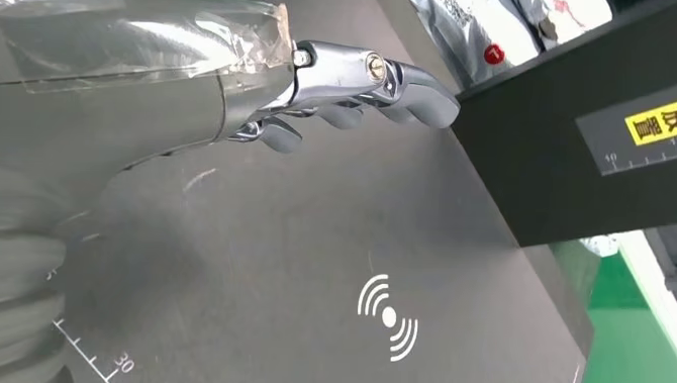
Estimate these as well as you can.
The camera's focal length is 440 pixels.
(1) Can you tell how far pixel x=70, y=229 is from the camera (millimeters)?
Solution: Estimated at 163 millimeters.
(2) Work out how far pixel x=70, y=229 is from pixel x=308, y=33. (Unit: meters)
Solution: Roughly 0.181 meters.
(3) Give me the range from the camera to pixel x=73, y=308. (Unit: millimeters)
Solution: About 158 millimeters from the camera.
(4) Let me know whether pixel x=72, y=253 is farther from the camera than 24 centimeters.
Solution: no
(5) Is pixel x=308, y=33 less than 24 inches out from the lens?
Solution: yes
